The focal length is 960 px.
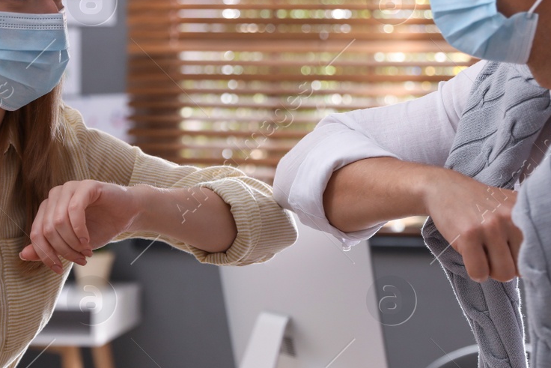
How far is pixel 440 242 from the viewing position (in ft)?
3.91

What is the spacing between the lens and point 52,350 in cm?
355

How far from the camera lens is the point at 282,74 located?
3.56 meters

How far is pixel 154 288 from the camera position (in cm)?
362

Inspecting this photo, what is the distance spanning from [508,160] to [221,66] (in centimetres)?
251

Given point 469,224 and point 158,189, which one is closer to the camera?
point 469,224

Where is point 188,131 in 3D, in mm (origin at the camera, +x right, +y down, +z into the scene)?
(-328, -197, 3586)

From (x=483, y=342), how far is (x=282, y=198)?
1.15ft

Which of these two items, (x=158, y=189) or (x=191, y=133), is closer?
(x=158, y=189)

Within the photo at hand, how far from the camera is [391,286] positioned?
3.58 metres

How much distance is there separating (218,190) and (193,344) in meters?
2.25

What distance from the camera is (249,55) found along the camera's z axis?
3.59m

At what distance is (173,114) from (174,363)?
94 centimetres

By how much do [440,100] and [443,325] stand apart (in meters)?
2.27

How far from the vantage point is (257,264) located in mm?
1788

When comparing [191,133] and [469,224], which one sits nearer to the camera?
[469,224]

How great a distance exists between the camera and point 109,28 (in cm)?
360

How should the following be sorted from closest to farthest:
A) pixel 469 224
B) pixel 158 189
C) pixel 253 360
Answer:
pixel 469 224 → pixel 158 189 → pixel 253 360

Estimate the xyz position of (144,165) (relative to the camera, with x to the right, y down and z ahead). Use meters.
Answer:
(-0.21, -0.03, 1.51)

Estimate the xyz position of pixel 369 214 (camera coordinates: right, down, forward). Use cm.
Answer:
(12, 4, 120)

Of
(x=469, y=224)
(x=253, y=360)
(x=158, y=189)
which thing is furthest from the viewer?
(x=253, y=360)

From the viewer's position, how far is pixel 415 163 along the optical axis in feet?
3.86

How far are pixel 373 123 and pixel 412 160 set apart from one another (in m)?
0.08
